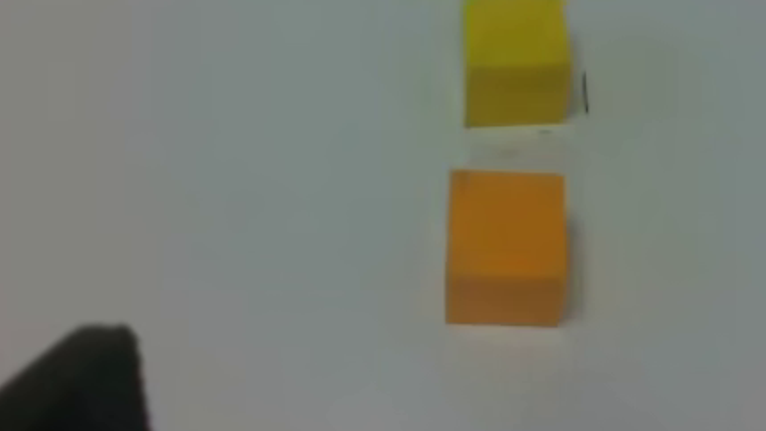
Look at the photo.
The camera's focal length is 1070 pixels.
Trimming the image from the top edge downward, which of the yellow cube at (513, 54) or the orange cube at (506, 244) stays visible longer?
the orange cube
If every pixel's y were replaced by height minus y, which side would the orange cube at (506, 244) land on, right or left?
right
